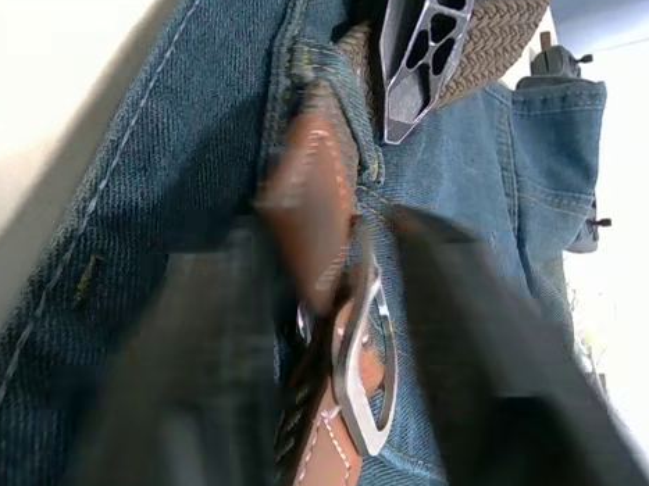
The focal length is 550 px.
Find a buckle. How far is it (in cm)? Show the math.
Pixel: (367, 428)
Opposite edges: (364, 228), (364, 454)
Apparent span = 454 - 228 = 226 px
Actual span ≈ 4.5 cm
Distance = focal length × actual span / apparent span = 550 × 4.5 / 226 = 11.0 cm
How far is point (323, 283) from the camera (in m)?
0.10
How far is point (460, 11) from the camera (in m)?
0.15
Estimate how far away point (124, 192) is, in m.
0.10
